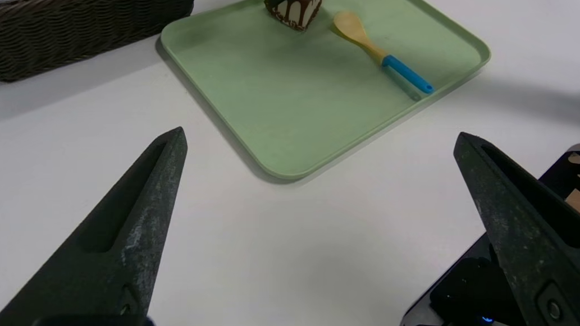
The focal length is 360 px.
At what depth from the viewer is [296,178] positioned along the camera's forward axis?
350 mm

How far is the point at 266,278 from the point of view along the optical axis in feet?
0.98

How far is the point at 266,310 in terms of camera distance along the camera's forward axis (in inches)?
11.19

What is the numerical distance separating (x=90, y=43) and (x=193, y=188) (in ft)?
0.70

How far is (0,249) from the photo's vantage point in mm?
288

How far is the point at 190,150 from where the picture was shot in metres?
0.36

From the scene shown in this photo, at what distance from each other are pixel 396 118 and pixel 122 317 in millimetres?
382

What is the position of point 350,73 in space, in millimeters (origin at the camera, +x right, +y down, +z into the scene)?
(75, -111, 445)

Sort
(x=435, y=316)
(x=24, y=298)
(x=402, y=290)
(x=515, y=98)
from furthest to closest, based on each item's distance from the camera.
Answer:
(x=515, y=98) → (x=435, y=316) → (x=402, y=290) → (x=24, y=298)

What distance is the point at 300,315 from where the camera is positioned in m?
0.28

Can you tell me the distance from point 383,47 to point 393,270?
0.30m

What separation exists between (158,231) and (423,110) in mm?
390

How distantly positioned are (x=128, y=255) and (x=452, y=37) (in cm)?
54.9

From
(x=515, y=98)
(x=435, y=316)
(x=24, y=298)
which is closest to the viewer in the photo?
(x=24, y=298)

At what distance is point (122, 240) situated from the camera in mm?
77

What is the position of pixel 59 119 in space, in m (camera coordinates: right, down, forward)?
(-0.232, -0.044, 0.363)

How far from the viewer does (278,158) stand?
0.36 metres

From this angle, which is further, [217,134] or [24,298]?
[217,134]

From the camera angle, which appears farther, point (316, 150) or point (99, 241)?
point (316, 150)

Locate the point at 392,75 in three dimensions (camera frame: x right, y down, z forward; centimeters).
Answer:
(12.9, -11.0, 45.0)

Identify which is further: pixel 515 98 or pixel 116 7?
pixel 515 98

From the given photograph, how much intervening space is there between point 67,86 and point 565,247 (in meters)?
0.44

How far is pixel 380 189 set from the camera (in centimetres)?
35.8
